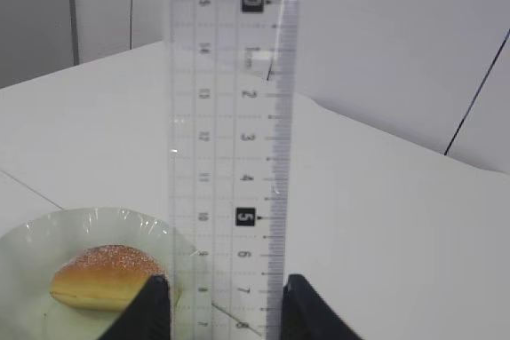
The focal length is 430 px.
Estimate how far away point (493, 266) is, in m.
0.587
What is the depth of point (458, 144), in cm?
84.5
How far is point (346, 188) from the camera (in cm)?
69.4
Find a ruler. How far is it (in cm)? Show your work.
Position in the image: (232, 48)
Endpoints: (171, 212), (285, 213)
Span in the image = √((285 − 171)² + (213 − 212)²) = 114 px
Physical span ≈ 2.8 cm
Distance from the camera = focal length × physical span ÷ span in the image = 430 × 2.8 ÷ 114 = 10.6 cm
